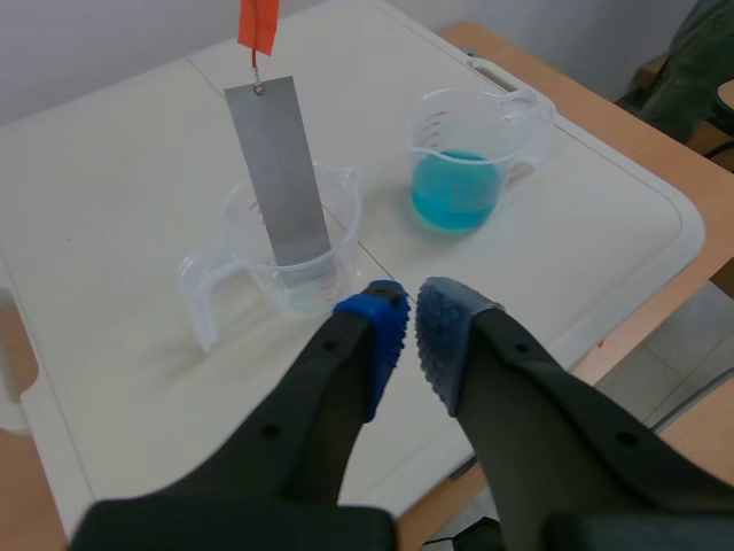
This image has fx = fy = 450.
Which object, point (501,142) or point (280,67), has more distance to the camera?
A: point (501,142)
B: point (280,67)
B
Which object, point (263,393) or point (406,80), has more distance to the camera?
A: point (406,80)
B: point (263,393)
A
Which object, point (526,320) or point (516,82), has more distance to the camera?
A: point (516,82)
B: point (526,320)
A
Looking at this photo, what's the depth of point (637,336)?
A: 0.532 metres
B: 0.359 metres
A
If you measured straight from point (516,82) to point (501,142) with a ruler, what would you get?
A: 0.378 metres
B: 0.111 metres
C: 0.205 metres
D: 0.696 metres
C
